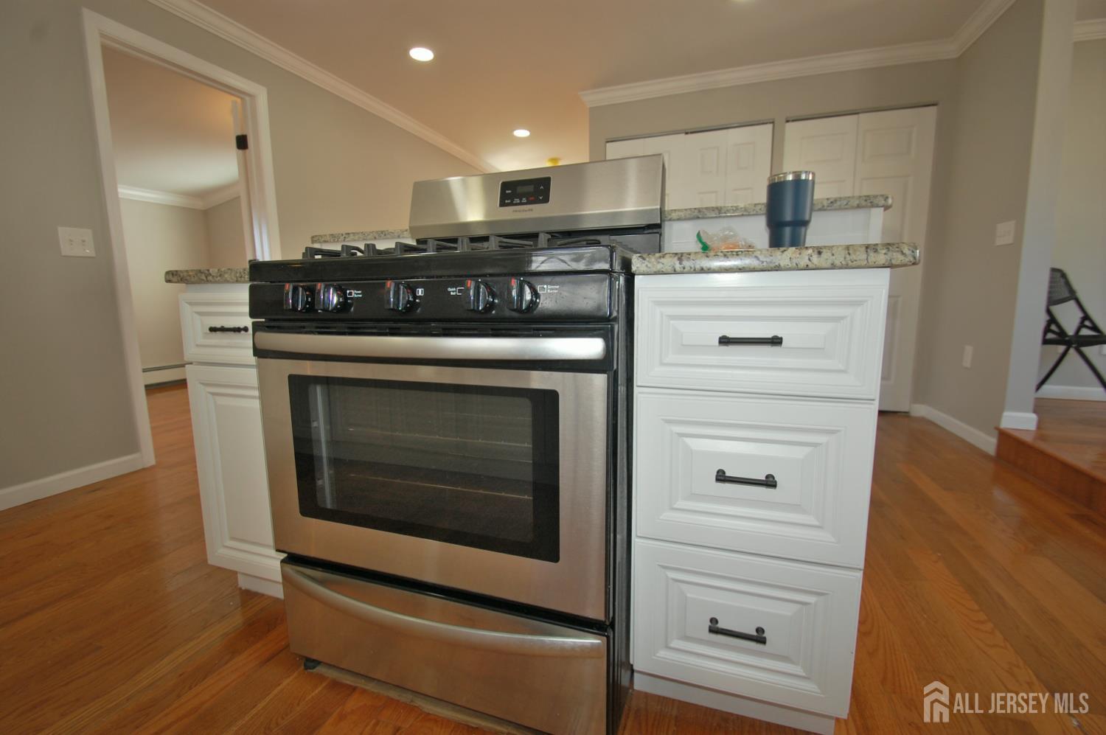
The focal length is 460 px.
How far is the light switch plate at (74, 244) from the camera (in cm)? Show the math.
Edges: (58, 241), (93, 241)
True size: about 15.7 cm
Size in pixels = 93 - 58 = 35 px
Depth = focal length * true size / size in pixels = 460 * 15.7 / 35 = 206.3 cm
